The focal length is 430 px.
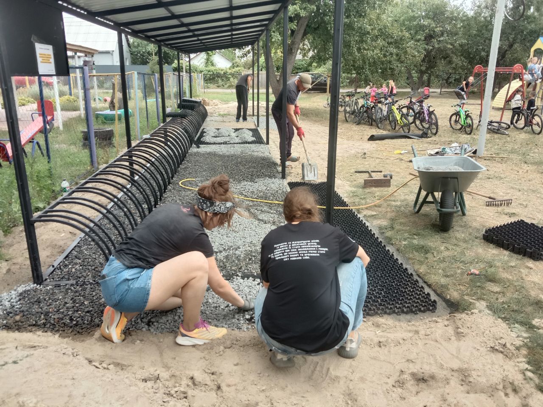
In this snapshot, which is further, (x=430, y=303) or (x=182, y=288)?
(x=430, y=303)

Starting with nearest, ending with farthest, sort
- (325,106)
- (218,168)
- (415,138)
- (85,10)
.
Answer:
1. (85,10)
2. (218,168)
3. (415,138)
4. (325,106)

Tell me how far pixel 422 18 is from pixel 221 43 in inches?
820

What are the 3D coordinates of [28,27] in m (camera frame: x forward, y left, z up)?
(3.45, 1.97, 1.43)

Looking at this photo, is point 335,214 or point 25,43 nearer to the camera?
point 25,43

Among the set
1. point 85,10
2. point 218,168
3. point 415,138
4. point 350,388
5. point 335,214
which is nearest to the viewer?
point 350,388

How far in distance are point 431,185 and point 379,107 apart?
9.67m

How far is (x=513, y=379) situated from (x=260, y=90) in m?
32.7

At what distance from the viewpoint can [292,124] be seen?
761cm

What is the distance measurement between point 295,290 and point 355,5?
15608 mm

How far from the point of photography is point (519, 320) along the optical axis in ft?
10.2

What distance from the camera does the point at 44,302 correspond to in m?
3.17

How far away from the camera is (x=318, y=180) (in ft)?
23.5

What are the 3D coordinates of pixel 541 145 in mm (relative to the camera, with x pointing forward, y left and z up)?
(10258, -6524, 1407)

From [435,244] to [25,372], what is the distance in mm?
3846

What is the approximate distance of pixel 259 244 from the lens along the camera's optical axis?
438 cm

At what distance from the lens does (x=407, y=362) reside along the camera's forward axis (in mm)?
2631

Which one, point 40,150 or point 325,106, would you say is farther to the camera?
point 325,106

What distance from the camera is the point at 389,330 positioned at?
9.73ft

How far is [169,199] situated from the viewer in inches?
228

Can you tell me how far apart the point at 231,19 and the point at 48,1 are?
428cm

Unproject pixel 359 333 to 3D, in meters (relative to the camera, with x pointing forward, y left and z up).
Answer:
(2.79, -0.58, -0.86)

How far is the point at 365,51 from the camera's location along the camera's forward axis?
53.1 ft
